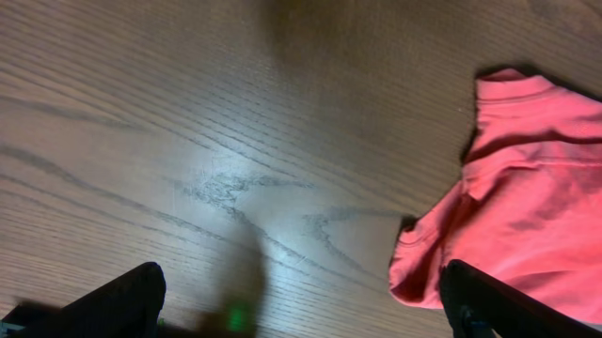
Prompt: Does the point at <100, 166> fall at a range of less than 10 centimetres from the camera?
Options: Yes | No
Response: No

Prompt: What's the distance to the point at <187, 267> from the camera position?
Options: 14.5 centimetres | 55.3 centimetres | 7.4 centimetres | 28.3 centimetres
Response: 28.3 centimetres

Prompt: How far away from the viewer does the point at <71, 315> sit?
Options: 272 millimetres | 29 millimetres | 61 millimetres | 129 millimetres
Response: 61 millimetres

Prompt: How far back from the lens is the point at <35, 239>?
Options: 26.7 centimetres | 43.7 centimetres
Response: 26.7 centimetres

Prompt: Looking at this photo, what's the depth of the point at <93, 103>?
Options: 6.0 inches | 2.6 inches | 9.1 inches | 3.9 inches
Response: 9.1 inches

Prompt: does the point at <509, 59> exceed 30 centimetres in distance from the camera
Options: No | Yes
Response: No

